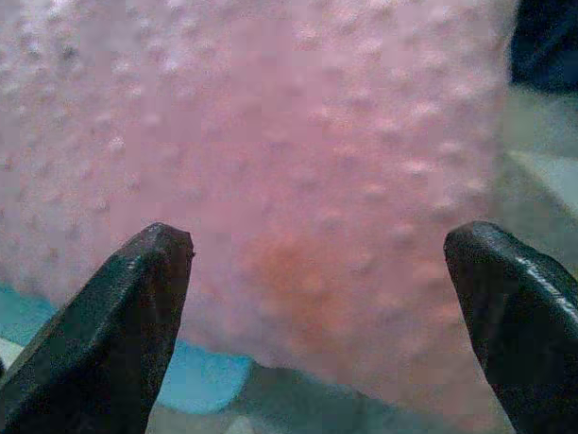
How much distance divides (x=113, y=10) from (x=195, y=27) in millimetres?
42

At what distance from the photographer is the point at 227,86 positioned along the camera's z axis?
14.1 centimetres

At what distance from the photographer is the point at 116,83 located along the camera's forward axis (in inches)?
6.10

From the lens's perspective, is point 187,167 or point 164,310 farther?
point 187,167

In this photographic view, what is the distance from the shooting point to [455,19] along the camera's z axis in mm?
141

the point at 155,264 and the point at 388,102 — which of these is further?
the point at 388,102

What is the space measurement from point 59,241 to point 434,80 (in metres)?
0.155

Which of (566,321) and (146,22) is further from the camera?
(146,22)

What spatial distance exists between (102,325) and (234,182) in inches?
3.30

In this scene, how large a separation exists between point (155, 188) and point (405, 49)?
105 mm

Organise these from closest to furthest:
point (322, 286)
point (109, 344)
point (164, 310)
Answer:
1. point (109, 344)
2. point (164, 310)
3. point (322, 286)

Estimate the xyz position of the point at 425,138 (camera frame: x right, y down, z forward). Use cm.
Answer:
(4.7, -2.7, 13.2)

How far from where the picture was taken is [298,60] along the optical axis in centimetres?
13.8

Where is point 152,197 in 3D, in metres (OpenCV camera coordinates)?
(-0.051, -0.007, 0.145)

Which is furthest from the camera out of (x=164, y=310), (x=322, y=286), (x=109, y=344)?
(x=322, y=286)

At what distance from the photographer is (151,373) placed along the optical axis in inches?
3.04

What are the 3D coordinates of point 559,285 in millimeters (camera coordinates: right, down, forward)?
(47, 12, 66)

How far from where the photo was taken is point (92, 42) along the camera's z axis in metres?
0.161

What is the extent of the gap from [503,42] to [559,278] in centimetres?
11.8

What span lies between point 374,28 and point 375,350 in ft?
0.373

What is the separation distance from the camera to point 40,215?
0.512 ft

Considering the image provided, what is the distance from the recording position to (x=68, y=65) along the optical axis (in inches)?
6.42

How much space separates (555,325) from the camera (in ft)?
0.204
